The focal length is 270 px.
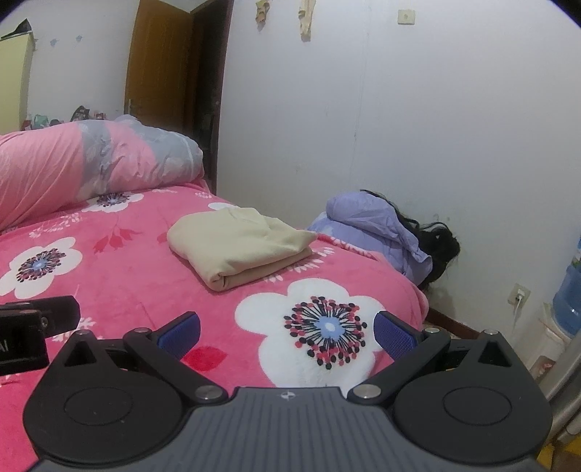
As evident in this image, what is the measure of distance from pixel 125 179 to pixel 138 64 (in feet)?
5.809

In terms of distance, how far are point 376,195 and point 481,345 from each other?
0.838m

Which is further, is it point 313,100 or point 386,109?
point 313,100

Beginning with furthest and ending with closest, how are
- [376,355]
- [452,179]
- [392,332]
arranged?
[452,179] > [376,355] > [392,332]

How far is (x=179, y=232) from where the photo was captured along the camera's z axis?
526mm

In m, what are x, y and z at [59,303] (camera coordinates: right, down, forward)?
(-0.119, 0.028, 0.100)

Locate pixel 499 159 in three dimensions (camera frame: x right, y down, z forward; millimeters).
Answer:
(791, -335, 763)

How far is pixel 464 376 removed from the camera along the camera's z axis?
55mm

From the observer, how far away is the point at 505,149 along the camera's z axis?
0.733 metres

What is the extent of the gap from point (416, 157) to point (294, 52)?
0.969m

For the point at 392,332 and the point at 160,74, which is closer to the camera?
the point at 392,332

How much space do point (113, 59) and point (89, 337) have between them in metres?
2.887

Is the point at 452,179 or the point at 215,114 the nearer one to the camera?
the point at 452,179

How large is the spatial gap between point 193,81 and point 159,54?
20.61 inches

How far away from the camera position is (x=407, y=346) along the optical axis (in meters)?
0.094

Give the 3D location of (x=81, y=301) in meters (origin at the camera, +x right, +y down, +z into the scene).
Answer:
(-0.352, 0.089, 0.354)

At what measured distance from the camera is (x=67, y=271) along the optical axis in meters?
0.421

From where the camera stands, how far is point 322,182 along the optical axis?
139.3 centimetres

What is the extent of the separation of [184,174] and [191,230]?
0.598 metres

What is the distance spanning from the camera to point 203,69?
2.207 m

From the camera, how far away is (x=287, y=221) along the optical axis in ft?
5.393

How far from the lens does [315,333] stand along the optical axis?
14.67 inches

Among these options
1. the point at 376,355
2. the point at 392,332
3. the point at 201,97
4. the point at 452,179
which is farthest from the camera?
the point at 201,97
